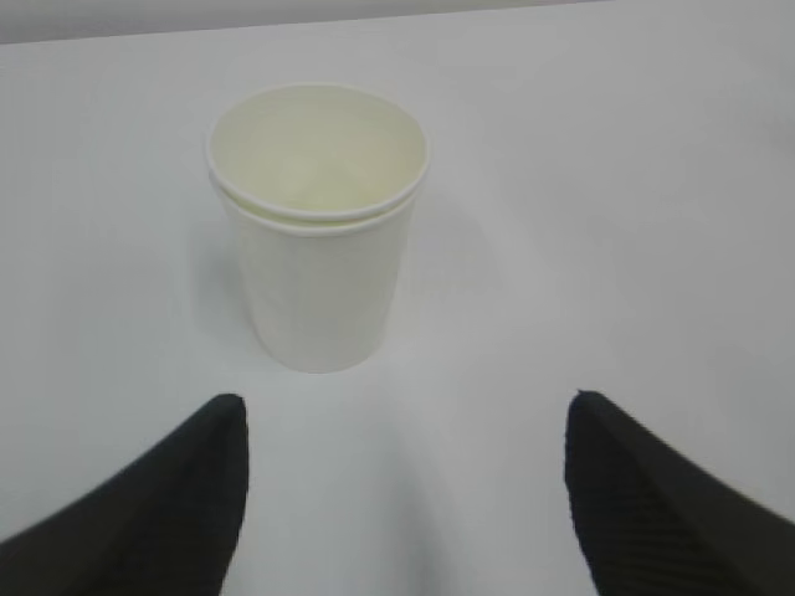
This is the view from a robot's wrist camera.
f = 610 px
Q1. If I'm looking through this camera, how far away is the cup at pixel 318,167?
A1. It's about 0.218 m away.

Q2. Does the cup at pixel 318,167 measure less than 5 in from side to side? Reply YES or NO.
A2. YES.

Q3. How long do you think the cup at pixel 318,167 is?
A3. Best guess, 0.096 m.

